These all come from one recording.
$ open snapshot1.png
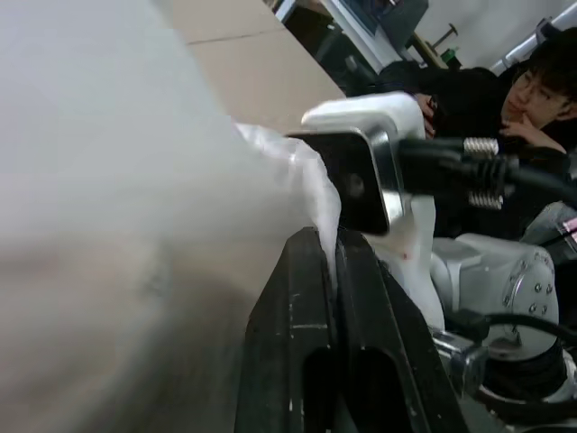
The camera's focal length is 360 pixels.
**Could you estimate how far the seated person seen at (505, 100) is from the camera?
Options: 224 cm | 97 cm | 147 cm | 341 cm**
97 cm

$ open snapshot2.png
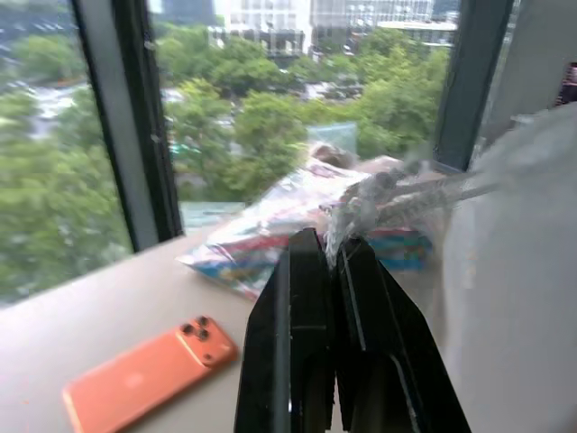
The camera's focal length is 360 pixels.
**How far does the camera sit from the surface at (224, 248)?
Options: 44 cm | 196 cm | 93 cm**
44 cm

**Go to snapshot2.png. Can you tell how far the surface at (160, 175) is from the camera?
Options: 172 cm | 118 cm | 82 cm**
82 cm

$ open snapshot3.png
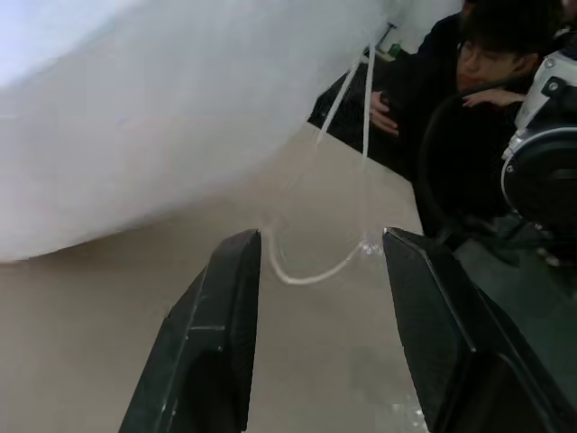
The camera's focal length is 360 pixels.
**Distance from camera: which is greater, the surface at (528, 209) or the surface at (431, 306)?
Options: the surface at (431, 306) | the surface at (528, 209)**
the surface at (528, 209)

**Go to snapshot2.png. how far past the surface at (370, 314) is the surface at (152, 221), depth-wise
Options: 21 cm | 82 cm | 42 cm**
82 cm

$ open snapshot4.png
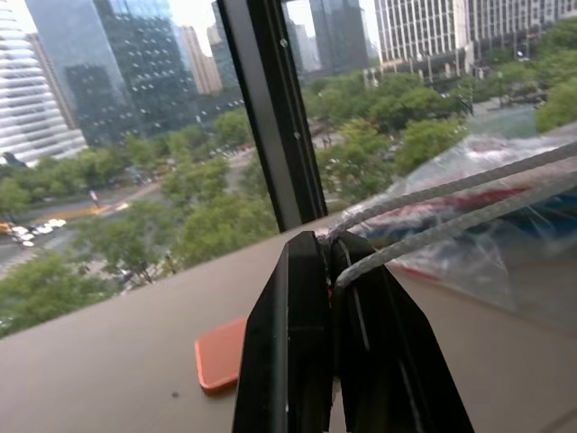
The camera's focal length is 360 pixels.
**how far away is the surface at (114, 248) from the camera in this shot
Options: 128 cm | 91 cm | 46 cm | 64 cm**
91 cm

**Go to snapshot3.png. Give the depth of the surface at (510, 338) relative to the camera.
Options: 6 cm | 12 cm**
6 cm

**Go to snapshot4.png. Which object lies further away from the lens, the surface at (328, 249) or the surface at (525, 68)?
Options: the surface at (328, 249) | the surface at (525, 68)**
the surface at (525, 68)

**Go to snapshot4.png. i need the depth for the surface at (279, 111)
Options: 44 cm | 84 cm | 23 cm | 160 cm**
84 cm

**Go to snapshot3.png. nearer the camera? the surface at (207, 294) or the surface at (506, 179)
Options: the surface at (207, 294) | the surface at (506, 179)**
the surface at (207, 294)

